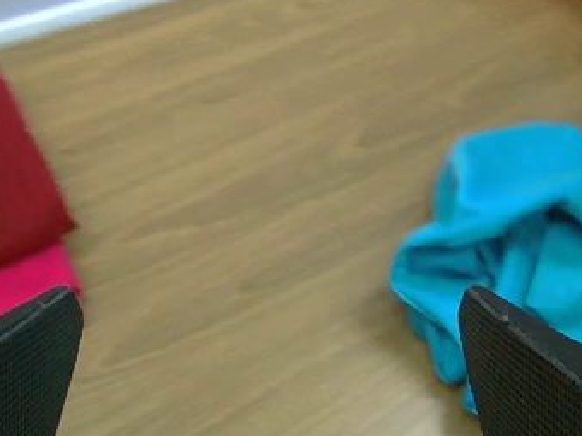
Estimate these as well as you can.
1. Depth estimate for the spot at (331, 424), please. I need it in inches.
15 in
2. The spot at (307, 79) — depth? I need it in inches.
22 in
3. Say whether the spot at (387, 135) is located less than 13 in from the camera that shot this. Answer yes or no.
no
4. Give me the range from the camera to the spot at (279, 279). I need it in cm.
44 cm
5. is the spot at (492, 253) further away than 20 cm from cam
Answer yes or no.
yes
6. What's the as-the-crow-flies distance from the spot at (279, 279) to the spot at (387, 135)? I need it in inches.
6 in
